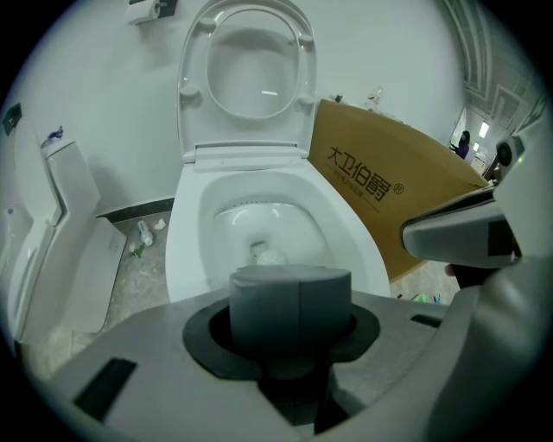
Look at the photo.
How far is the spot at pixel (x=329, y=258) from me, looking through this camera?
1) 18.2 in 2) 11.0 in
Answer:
2
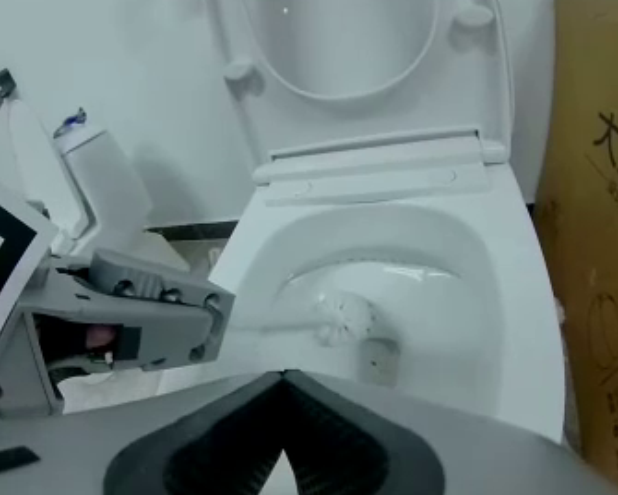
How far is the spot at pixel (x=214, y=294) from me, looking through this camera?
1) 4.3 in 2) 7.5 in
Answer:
2
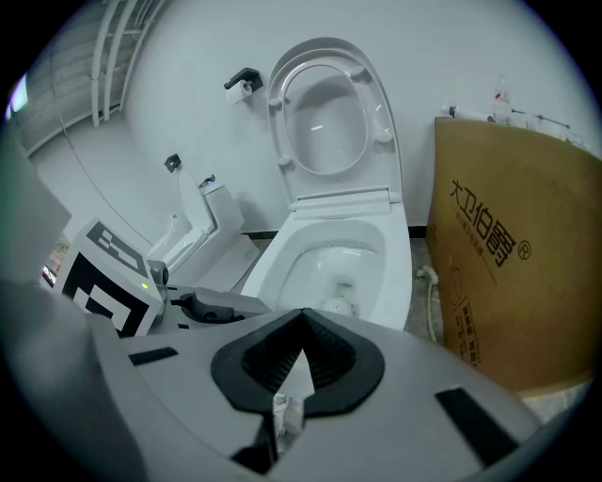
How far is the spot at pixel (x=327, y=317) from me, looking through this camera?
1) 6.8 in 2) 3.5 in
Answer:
2
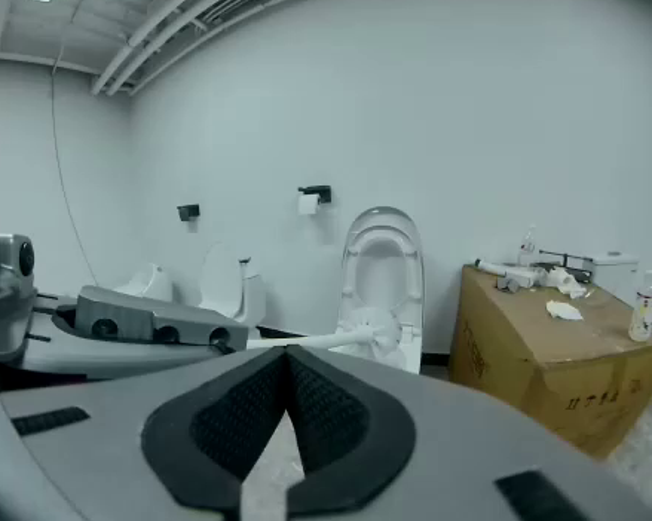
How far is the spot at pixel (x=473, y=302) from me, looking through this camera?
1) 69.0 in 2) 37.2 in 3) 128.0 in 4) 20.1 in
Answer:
2
